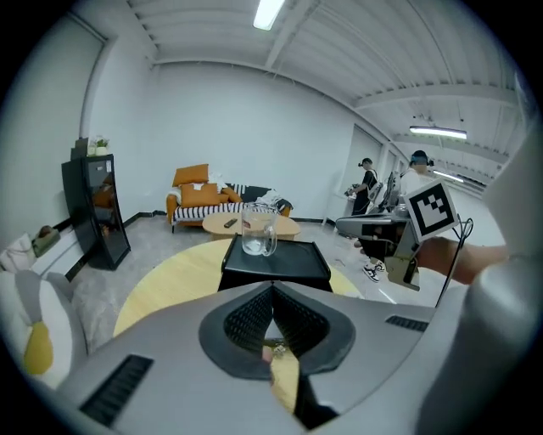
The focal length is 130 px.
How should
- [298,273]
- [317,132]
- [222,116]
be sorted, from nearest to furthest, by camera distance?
[298,273]
[222,116]
[317,132]

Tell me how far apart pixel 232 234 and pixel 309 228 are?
1954 mm

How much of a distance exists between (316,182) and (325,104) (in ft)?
5.402

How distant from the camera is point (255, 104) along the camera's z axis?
1.699m

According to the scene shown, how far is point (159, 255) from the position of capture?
1152 millimetres

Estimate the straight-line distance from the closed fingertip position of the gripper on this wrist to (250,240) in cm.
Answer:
18.1

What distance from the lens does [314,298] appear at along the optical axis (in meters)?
0.078

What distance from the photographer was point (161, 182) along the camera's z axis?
5.720 ft

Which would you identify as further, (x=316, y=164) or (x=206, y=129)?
(x=316, y=164)

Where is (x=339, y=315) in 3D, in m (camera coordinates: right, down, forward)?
(0.042, 0.058, 0.062)

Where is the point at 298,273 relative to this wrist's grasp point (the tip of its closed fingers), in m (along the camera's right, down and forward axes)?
(0.052, 0.063, 0.155)

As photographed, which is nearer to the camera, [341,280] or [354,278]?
[341,280]

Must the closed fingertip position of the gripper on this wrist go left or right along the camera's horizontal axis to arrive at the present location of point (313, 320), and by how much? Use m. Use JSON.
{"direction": "right", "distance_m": 0.020}

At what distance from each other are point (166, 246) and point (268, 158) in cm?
205.9

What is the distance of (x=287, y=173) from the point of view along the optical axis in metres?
2.359

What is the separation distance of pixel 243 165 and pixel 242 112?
89.1 cm

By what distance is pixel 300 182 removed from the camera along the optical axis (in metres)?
2.505

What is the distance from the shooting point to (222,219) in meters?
1.232

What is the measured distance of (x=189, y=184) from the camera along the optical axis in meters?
1.599

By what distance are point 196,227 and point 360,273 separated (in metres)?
2.491

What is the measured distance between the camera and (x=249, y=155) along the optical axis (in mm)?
2044

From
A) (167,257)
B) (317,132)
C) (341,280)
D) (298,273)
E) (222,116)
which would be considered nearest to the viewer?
(298,273)

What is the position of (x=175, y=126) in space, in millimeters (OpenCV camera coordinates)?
(-1499, -1483, 1473)

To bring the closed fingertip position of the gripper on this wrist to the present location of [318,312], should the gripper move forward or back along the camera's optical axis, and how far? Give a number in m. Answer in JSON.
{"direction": "back", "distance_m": 0.042}

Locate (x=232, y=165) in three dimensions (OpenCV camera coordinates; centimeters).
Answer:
(-63.6, -93.0, 202.8)

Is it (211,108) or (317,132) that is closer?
(211,108)

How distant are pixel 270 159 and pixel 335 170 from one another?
1539mm
